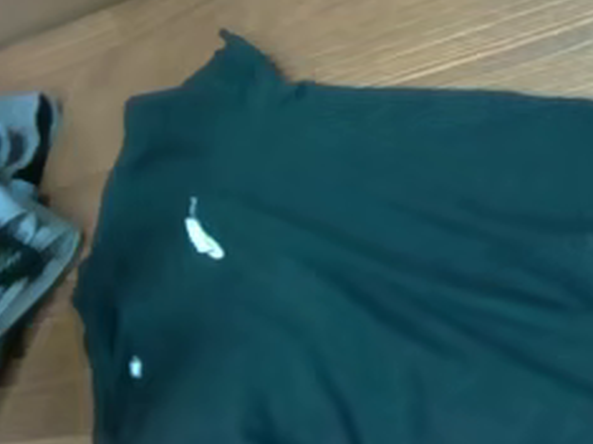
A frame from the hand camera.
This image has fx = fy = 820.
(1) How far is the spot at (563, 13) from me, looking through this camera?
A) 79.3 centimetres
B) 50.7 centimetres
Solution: B)
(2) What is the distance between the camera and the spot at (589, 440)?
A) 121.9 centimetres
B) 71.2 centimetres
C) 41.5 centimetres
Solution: C)
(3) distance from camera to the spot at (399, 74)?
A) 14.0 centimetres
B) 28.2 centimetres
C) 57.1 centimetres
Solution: C)
